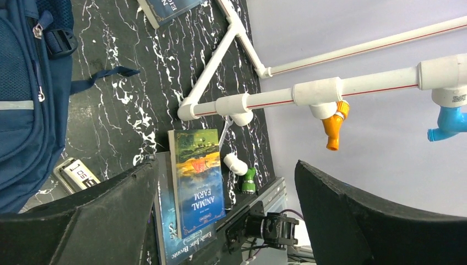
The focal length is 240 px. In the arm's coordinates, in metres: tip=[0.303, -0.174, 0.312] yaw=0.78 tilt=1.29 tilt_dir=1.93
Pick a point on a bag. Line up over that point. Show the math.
Bag: pixel (38, 40)
Spot straight below the gripper: (46, 171)
Gap right in the picture ~ -0.047 m
Gap up in the picture ~ 0.148 m
Picture right, in the arm's axes = (cos(yaw), sin(yaw)) = (cos(0.78), sin(0.78)) = (0.711, 0.703)
Picture up, in the arm's axes = (-sin(yaw), cos(yaw)) = (-0.703, 0.711)
Move = gap right * picture right + gap up * picture up = -0.047 * (0.711, 0.703) + 0.148 * (-0.703, 0.711) = (-0.137, 0.072) m
Goal = tip + move = (0.303, -0.174) + (-0.137, 0.072) = (0.166, -0.102) m
Distance to move = sqrt((-0.137)**2 + 0.072**2) = 0.155 m
Lined up already (within 0.02 m)? 0.155 >= 0.02, so no
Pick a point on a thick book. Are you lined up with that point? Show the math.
Thick book: pixel (198, 190)
Spot straight below the gripper: (46, 171)
Gap right in the picture ~ 0.265 m
Gap up in the picture ~ -0.031 m
Picture right, in the arm's axes = (cos(yaw), sin(yaw)) = (cos(0.78), sin(0.78)) = (0.711, 0.703)
Picture up, in the arm's axes = (-sin(yaw), cos(yaw)) = (-0.703, 0.711)
Move = gap right * picture right + gap up * picture up = 0.265 * (0.711, 0.703) + (-0.031) * (-0.703, 0.711) = (0.210, 0.164) m
Goal = tip + move = (0.303, -0.174) + (0.210, 0.164) = (0.513, -0.010) m
Distance to move = sqrt(0.210**2 + 0.164**2) = 0.266 m
Lined up (within 0.02 m)? 0.266 >= 0.02, so no
